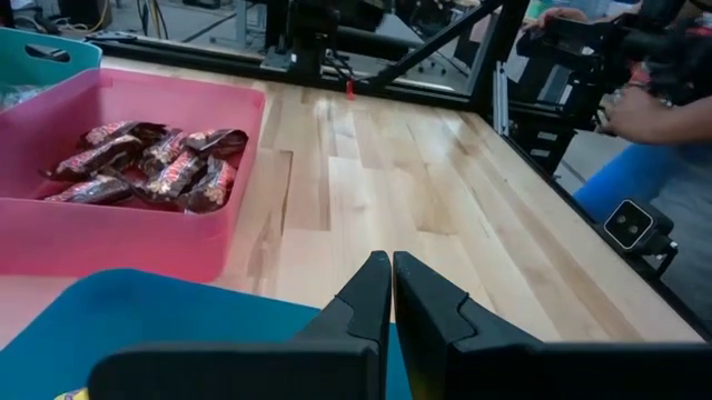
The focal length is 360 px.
camera to pixel column 77, row 63 distance pls
Reply in plain English.
Answer: The depth at pixel column 77, row 63 is 41.0 centimetres.
Distance of pixel column 494, row 28 from the lens? Reply in plain English.
Answer: From the lens, pixel column 494, row 28 is about 67.9 centimetres away.
I want to know how far pixel column 203, row 123 is from the camera. Reply in plain English.
Answer: Pixel column 203, row 123 has a depth from the camera of 43.2 centimetres.
Pixel column 85, row 183 — depth? Reply in plain English.
Answer: Pixel column 85, row 183 sits 29.4 centimetres from the camera.
how far away is pixel column 283, row 81 from the camera in this shot
Reply in plain English.
Answer: From where the picture was taken, pixel column 283, row 81 is about 68.3 centimetres away.
Pixel column 108, row 18: less than 250 centimetres from camera?
Answer: No.
How far is pixel column 77, row 63 to pixel column 85, row 183? Reply in plain English.
Answer: A straight line from pixel column 77, row 63 to pixel column 85, row 183 would be 21.0 centimetres long.
What is the depth value of pixel column 344, row 293? Reply in plain English.
Answer: The estimated depth of pixel column 344, row 293 from the camera is 7.5 centimetres.
